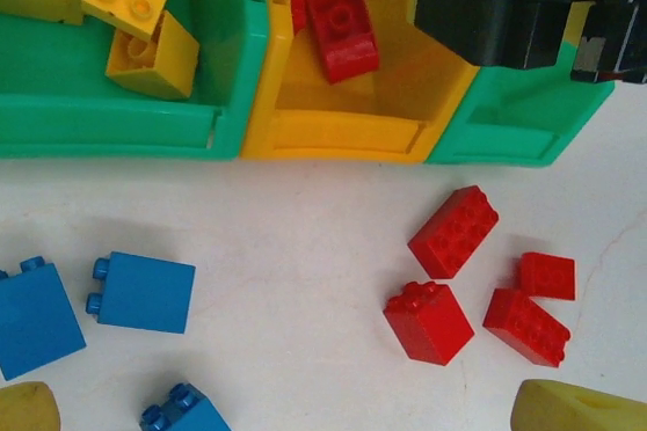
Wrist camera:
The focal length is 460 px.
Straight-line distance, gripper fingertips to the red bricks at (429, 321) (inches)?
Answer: Approximately 7.7 in.
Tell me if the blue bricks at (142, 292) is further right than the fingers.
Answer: No
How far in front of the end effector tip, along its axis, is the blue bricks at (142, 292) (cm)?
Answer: Roughly 10.1 cm ahead of the tips.
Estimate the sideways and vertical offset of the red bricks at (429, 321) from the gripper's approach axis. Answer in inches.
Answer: It's 3.4 in right and 3.5 in down.
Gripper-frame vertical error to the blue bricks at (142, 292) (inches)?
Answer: Go 1.5 in down.
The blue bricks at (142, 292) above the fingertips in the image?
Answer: Yes.
